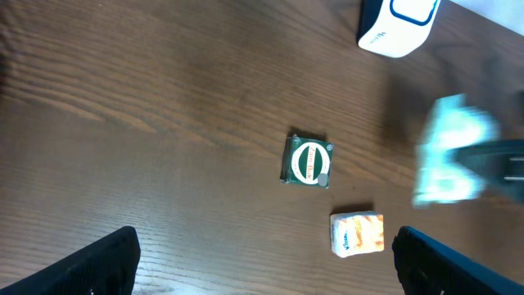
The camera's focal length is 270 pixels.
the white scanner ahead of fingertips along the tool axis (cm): 33.2
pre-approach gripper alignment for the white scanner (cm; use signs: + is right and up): (18.0, 7.1)
